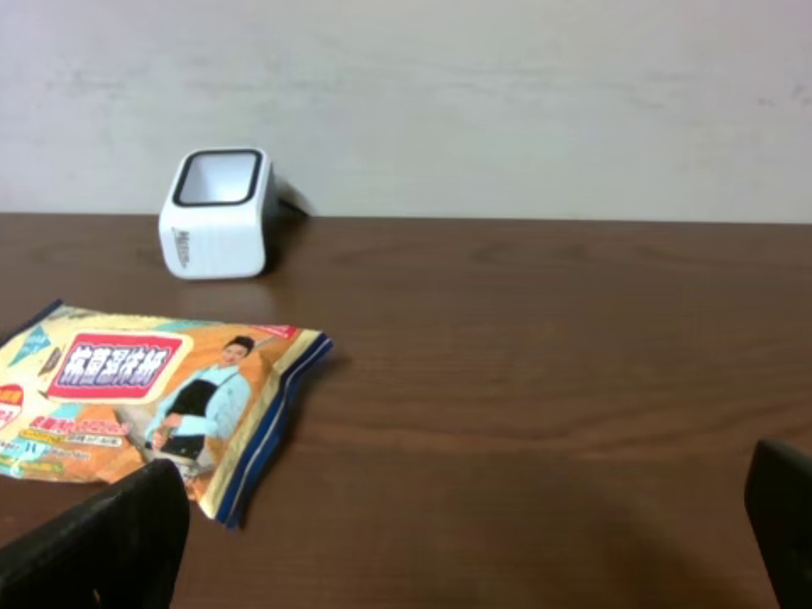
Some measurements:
A hand reaching in from which edge of the photo is less likely to knock the printed snack pouch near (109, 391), right or left?
A. left B. right
B
If a level laser beam moves upward across the image from its bottom, which of the white barcode scanner or the printed snack pouch does it cross first?
A. the white barcode scanner B. the printed snack pouch
B
Compared with panning left, does panning the camera right carry less or more chance of the white barcode scanner blocking the middle of the view?
A. less B. more
A
If the robot collected items in top-down order as shown in the photo, which of the printed snack pouch or the white barcode scanner would be collected later?
A. the white barcode scanner B. the printed snack pouch
B
In the camera image, with column numbers increasing rightward, does the white barcode scanner have a larger or smaller column number than the gripper?
A. smaller B. larger
A
With x growing to the right, is centre_x minus the printed snack pouch's x greater than zero?
A. no B. yes
B
